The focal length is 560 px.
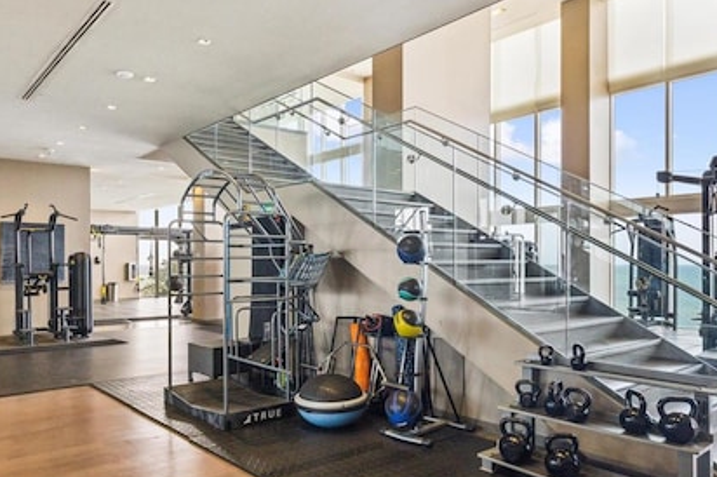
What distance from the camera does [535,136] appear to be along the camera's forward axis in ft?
41.7

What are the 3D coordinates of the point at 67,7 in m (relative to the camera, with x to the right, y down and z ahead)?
(-2.30, -1.81, 4.28)

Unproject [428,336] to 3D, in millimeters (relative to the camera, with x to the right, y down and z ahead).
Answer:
(634, 918, 5200)

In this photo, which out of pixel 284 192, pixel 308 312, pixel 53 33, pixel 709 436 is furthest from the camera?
pixel 284 192

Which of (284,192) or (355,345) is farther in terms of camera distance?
(284,192)

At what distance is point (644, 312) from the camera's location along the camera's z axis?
5381 mm

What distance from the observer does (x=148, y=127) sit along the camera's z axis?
8.03 meters

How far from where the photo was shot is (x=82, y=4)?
13.9 feet

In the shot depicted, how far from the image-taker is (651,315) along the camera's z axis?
17.6ft

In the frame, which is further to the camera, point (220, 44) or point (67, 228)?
point (67, 228)

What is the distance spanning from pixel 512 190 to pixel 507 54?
8.63 m

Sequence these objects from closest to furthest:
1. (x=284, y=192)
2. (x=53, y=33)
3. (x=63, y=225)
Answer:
(x=53, y=33) < (x=284, y=192) < (x=63, y=225)

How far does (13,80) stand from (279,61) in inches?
117

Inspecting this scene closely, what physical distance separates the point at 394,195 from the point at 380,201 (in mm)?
261

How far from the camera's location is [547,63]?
12.8m

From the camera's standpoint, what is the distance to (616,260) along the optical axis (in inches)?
190

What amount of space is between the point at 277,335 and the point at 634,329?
332 cm

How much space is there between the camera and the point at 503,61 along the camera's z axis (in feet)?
44.4

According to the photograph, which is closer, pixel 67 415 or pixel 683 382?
pixel 683 382

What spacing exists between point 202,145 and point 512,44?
8143 mm

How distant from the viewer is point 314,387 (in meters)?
4.83

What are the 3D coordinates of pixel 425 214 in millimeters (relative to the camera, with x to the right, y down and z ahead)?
(656, -224, 5823)

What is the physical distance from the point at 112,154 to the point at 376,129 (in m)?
5.70
